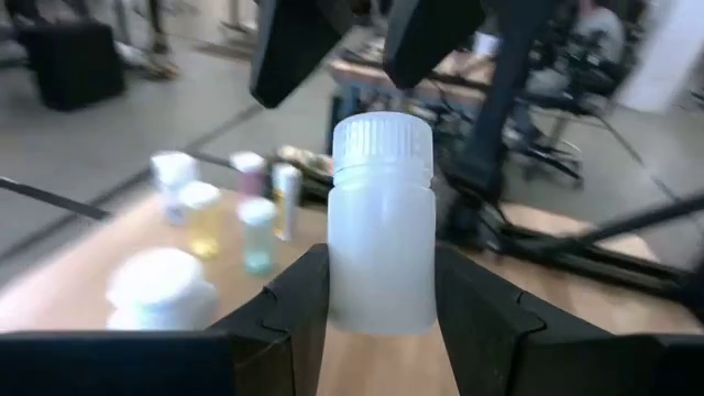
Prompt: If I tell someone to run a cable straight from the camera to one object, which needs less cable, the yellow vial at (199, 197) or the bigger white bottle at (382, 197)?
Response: the bigger white bottle

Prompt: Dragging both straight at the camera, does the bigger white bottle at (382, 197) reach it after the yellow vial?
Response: no

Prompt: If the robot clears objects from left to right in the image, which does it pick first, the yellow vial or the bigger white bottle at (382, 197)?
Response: the yellow vial

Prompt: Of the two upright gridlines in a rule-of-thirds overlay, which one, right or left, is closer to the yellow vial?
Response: left

